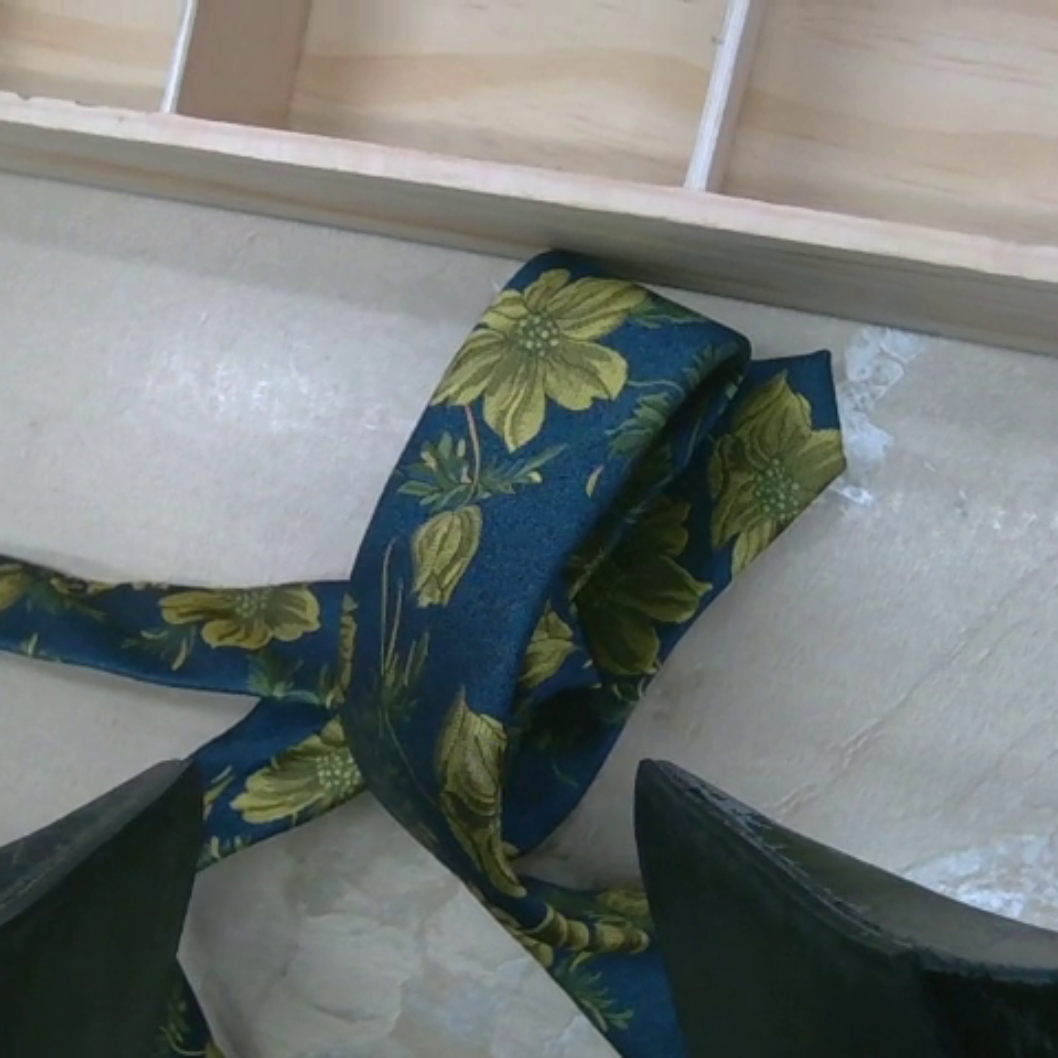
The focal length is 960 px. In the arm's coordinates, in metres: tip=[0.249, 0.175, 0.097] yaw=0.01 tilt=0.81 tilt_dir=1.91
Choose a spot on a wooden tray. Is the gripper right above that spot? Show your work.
Wooden tray: at (1030, 175)
Where the gripper would land: (442, 756)
Error right in the image ≈ 0.106 m
Error up in the image ≈ 0.111 m
Image right, in the arm's axes = (cos(yaw), sin(yaw)) = (cos(0.01), sin(0.01)) = (1.000, 0.010)
Image up, in the arm's axes = (-sin(yaw), cos(yaw)) = (-0.010, 1.000)
Move = error right × image right + error up × image up = 0.106 × (1.000, 0.010) + 0.111 × (-0.010, 1.000) = (0.105, 0.112) m
Target = tip + move = (0.249, 0.175) + (0.105, 0.112) = (0.354, 0.287) m
Length of the move = √(0.105² + 0.112²) = 0.154 m
Lined up (within 0.02 m)? 0.154 ≥ 0.02, so no
